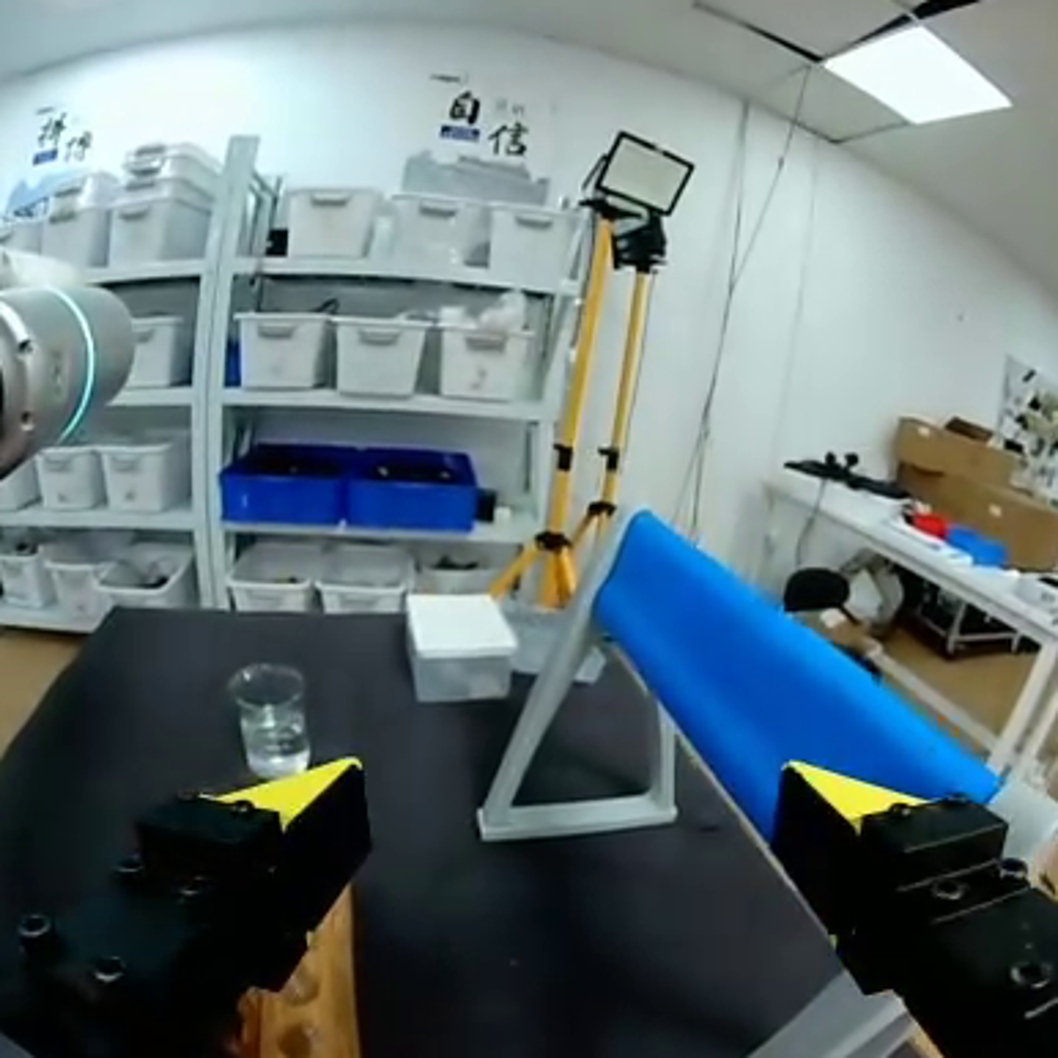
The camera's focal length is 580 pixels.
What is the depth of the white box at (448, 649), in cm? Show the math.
True size ~ 10.9 cm
Edge pixels: (409, 649), (516, 649)
Apparent size = 516 - 409 = 107 px
Distance from the camera = focal length * true size / apparent size = 580 * 10.9 / 107 = 59.1 cm
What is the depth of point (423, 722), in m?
0.544
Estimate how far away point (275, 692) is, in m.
0.438
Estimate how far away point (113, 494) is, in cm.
149.8
